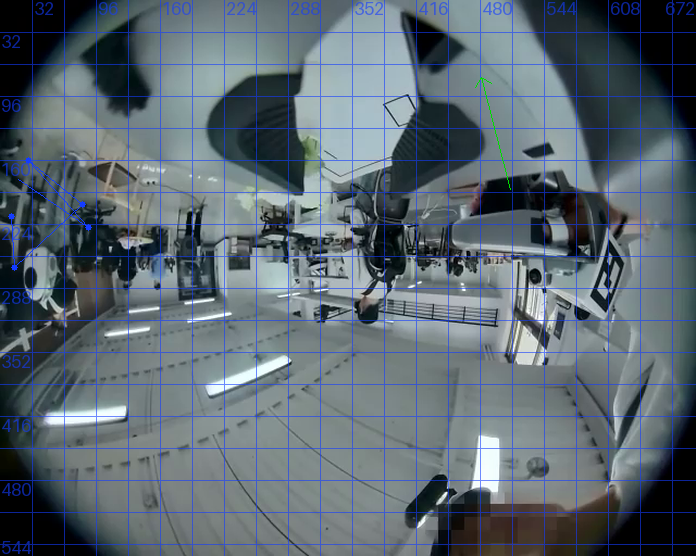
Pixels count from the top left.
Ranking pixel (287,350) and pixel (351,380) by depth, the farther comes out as pixel (287,350).
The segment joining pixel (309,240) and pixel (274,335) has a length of 8 feet.
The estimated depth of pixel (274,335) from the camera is 13 feet.
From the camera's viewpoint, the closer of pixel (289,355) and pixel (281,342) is pixel (289,355).
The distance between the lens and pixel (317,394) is 6 feet.
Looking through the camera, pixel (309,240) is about 10 feet away.
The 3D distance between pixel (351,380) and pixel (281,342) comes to 7 feet.
